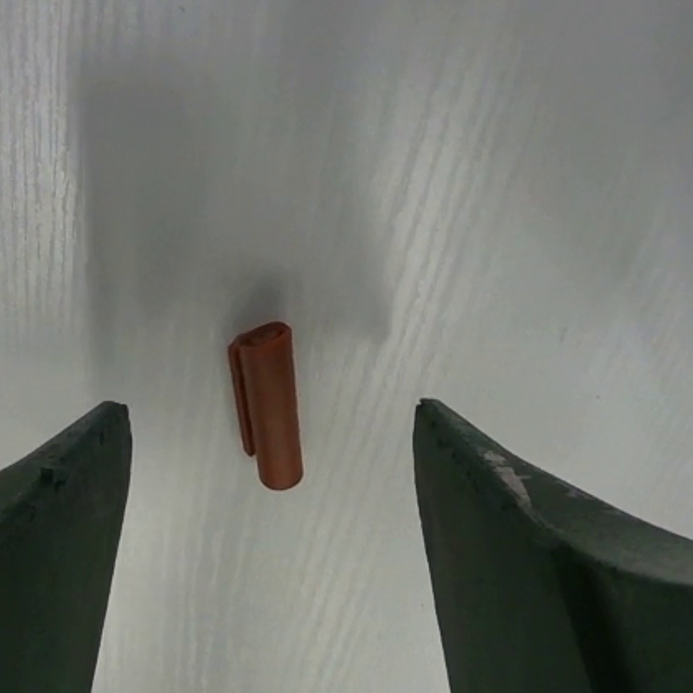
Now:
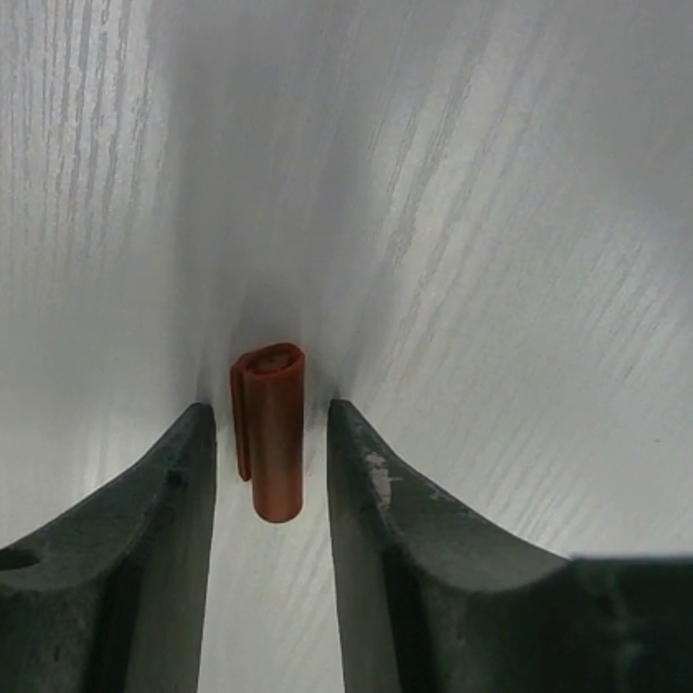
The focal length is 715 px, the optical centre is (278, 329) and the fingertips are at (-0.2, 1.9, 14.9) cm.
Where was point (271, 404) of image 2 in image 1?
[264, 375]
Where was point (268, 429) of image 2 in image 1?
[265, 401]
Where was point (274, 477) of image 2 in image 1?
[276, 448]
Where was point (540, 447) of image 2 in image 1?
[499, 407]
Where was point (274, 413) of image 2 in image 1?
[269, 384]
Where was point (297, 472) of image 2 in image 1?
[295, 441]
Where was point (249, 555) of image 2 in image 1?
[251, 523]
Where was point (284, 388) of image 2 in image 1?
[274, 358]
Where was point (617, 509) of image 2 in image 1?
[578, 458]
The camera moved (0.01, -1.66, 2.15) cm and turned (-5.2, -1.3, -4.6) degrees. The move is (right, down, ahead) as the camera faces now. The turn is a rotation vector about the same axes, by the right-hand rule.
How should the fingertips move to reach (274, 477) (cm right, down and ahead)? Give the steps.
Same point in image 1: (276, 448)
Lens distortion: small
Corrected for the turn = (276, 448) rotated by (5.2, 1.3, 4.6) degrees = (285, 382)
Disparity in y = 382 − 477 = -95 px
Pixels from centre = 382 − 329 = 53 px
Depth = (focal length × move down − pixels from centre × move ahead) ÷ disparity = (715 × (-1.66) − 53 × 2.15) ÷ (-95) = (-1186.9 − 113.95) ÷ (-95) = -1300.85 ÷ (-95) = 13.7 cm
Right of the camera = (x − centre x) × depth ÷ focal length = (274 − 278) × 13.7 ÷ 715 = -0.1 cm
Down from the camera = (y − centre y) × depth ÷ focal length = (477 − 329) × 13.7 ÷ 715 = 2.8 cm
From the fingertips = (right, down, depth) − fingertips = (-0.1, 2.8, 13.7) − (-0.2, 1.9, 14.9) = (0.1, 0.9, -1.2) cm
Between the fingers? yes
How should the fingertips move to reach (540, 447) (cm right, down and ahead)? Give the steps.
Same point in image 1: (499, 407)
Lens distortion: small
Corrected for the turn = (499, 407) rotated by (5.2, 1.3, 4.6) degrees = (511, 360)
Disparity in y = 360 − 447 = -87 px
Pixels from centre = 360 − 329 = 31 px
Depth = (focal length × move down − pixels from centre × move ahead) ÷ disparity = (715 × (-1.66) − 31 × 2.15) ÷ (-87) = (-1186.9 − 66.65) ÷ (-87) = -1253.55 ÷ (-87) = 14.4 cm
Right of the camera = (x − centre x) × depth ÷ focal length = (540 − 278) × 14.4 ÷ 715 = 5.3 cm
Down from the camera = (y − centre y) × depth ÷ focal length = (447 − 329) × 14.4 ÷ 715 = 2.4 cm
From the fingertips = (right, down, depth) − fingertips = (5.3, 2.4, 14.4) − (-0.2, 1.9, 14.9) = (5.5, 0.5, -0.5) cm
Between the fingers? no
